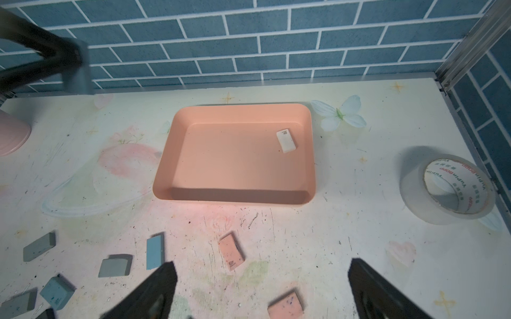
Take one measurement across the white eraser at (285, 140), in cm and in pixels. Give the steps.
Actual span ≈ 4.8 cm
Opposite edges: (281, 130), (290, 151)
Span in pixels = sqrt((290 - 281)^2 + (151 - 130)^2) = 23 px
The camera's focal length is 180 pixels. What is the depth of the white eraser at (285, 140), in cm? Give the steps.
Depth = focal length * actual span / span in pixels = 180 * 4.8 / 23 = 37.6 cm
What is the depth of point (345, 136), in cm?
36.4
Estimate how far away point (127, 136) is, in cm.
42.2
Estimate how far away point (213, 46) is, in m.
0.42
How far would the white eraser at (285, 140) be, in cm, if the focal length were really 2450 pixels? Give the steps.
Depth = focal length * actual span / span in pixels = 2450 * 4.8 / 23 = 511.3 cm
